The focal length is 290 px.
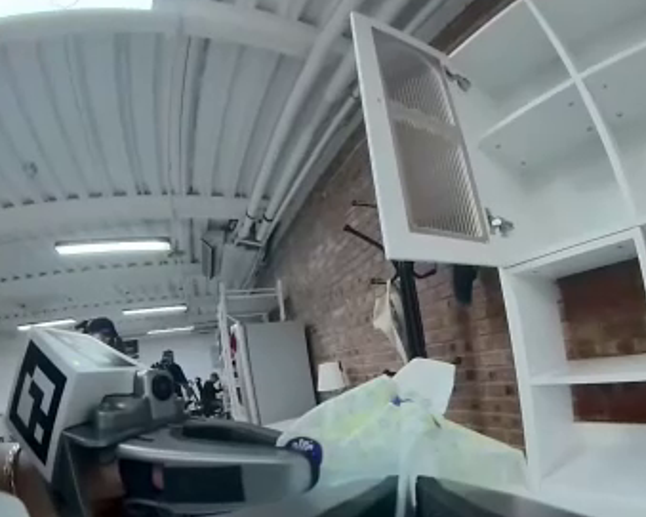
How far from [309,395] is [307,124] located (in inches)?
79.84

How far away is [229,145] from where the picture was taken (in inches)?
101.67

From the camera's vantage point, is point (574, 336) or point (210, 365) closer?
point (574, 336)

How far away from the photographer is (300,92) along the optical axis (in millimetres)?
1619

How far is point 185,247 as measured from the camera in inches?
160.54

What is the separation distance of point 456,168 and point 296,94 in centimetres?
135.0

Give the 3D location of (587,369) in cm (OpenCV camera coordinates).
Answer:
(53.5, 20.1, 39.5)

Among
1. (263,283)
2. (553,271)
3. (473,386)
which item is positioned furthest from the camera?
(263,283)

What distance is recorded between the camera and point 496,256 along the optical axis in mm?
535

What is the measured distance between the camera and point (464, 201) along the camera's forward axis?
1.819 feet

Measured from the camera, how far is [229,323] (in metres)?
3.002

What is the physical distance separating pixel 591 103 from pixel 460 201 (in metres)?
0.328

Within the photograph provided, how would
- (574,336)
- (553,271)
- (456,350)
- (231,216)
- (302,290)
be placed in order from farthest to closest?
1. (231,216)
2. (302,290)
3. (456,350)
4. (574,336)
5. (553,271)

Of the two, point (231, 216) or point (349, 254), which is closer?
point (349, 254)

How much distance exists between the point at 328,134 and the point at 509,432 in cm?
195.4

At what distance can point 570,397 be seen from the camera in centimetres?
50.5

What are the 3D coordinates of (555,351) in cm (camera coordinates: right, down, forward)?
(56.2, 20.5, 52.5)

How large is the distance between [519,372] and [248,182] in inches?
120.30

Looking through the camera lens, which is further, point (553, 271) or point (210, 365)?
point (210, 365)

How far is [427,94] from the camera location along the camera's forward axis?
0.643 metres

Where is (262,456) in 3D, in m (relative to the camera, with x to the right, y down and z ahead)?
(-0.034, 0.091, 0.120)

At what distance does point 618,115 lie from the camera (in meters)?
0.452

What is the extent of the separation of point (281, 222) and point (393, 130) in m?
2.686
